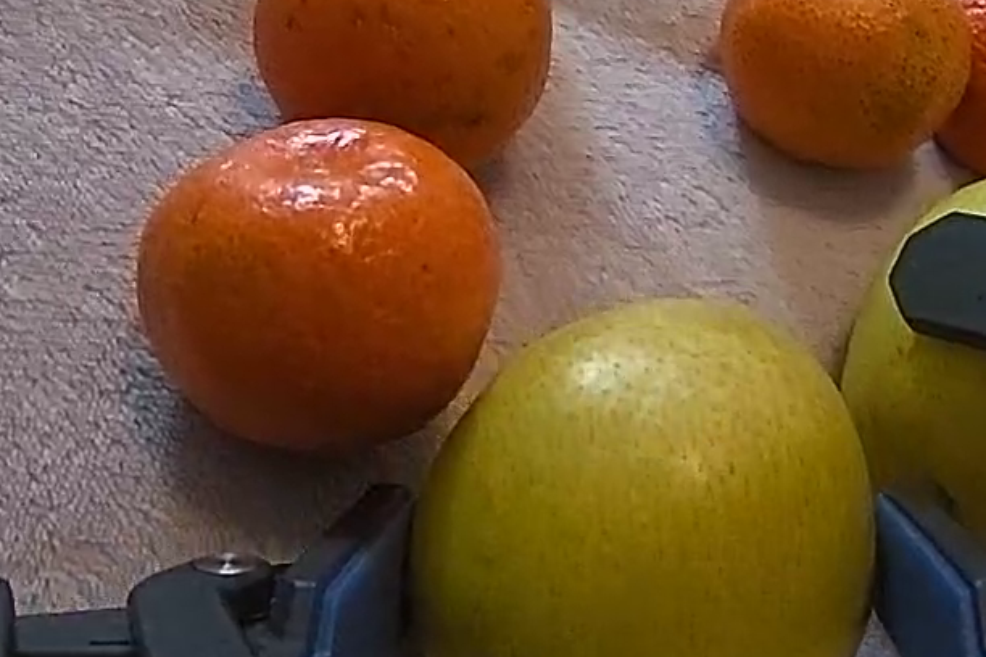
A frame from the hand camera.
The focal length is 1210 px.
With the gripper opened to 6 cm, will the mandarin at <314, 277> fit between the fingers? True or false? True.
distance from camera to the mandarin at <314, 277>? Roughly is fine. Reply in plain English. It's roughly 14 cm from the lens.
